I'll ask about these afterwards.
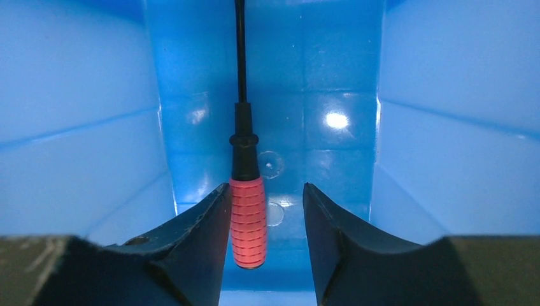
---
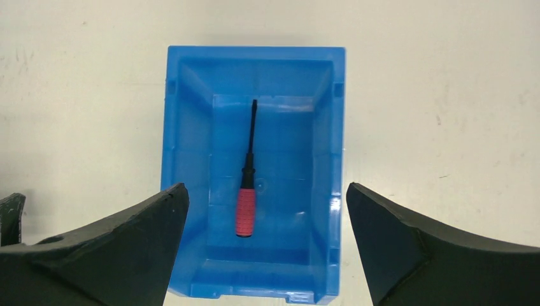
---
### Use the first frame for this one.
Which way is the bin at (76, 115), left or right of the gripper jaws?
Left

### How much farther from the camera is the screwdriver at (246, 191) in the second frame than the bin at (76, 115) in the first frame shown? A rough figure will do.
0.22 m

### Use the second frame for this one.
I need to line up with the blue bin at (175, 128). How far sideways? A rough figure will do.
0.08 m to the left

